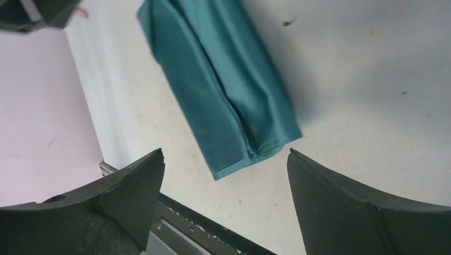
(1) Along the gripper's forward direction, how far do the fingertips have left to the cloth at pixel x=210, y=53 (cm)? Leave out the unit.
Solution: 14
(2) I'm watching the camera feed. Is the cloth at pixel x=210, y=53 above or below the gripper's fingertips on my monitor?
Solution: above
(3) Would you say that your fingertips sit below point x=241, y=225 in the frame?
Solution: no
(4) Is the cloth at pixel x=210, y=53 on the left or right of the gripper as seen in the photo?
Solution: left
